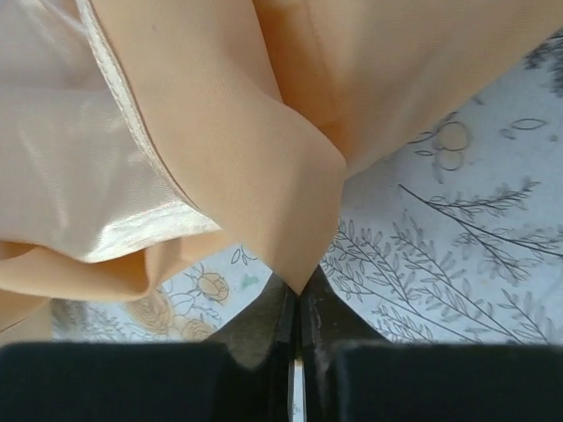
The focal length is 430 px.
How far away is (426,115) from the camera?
13.5 centimetres

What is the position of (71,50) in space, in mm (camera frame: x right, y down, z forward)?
(-83, -64, 174)

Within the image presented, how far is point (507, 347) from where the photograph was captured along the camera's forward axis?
0.032 m

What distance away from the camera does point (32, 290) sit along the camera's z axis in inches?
7.28

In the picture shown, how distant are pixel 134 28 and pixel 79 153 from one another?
61mm

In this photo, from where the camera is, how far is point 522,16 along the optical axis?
11.5cm

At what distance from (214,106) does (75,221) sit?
3.44 inches

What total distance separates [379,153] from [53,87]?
0.131 metres

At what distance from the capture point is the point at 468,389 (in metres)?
0.030

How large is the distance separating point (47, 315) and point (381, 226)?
0.805ft

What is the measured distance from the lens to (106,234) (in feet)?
0.543

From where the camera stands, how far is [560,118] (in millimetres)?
122

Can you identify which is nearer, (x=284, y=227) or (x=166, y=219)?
(x=284, y=227)

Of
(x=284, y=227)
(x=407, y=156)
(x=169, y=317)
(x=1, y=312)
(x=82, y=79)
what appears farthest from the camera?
(x=169, y=317)

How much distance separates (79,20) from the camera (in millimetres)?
171

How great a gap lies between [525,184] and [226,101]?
9.6 centimetres

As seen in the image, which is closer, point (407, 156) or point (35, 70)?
point (407, 156)

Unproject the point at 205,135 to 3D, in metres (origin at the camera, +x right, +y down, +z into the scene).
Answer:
(-0.020, -0.020, 0.119)

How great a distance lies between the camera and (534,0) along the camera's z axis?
0.112 meters

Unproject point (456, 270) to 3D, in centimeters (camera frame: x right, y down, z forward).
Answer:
(6.4, 2.2, 15.4)

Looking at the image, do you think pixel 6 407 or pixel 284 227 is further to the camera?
pixel 284 227

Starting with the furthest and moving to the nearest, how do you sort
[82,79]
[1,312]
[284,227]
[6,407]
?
[1,312], [82,79], [284,227], [6,407]

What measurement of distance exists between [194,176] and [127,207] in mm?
49
